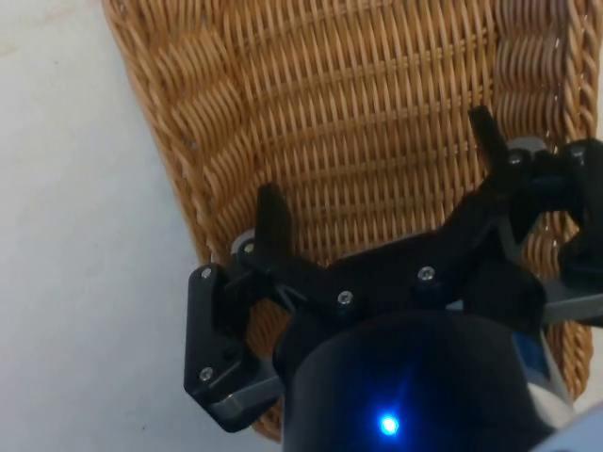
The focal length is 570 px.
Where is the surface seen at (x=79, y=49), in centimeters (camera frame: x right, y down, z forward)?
(-11.3, -9.4, 29.2)

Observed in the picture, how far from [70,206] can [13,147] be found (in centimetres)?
4.3

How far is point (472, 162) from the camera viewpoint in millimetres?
301

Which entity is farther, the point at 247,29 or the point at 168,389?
the point at 168,389

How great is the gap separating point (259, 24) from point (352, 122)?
0.215ft

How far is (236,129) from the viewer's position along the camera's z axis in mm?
290

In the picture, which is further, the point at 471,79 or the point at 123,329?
the point at 123,329

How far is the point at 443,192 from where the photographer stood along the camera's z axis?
0.31 metres

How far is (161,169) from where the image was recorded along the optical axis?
322mm

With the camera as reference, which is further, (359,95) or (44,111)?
(44,111)

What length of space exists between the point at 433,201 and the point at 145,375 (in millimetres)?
230

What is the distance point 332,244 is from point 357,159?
0.174 ft

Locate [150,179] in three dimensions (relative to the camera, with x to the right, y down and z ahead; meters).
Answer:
(-0.087, -0.032, 0.325)

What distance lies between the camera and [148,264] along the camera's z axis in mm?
354

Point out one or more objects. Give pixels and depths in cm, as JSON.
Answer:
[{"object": "basket", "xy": [358, 86], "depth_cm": 28.4}]

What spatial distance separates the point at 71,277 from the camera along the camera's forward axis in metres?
0.36

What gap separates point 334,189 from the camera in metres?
0.31

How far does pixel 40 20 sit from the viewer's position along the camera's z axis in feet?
0.94
